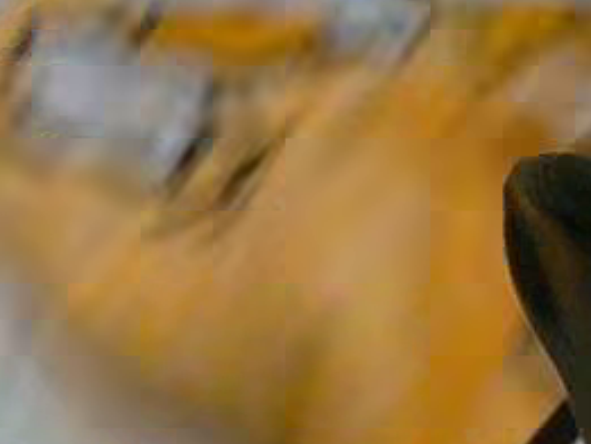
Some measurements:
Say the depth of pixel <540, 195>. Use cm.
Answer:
approx. 10.2 centimeters
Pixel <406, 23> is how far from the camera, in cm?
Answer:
approx. 39.4 centimeters
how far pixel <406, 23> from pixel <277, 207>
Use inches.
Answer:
approx. 7.3 inches
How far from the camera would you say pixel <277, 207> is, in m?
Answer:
approx. 0.233 meters
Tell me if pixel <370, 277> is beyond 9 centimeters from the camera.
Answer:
yep
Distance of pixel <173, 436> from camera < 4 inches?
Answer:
nope
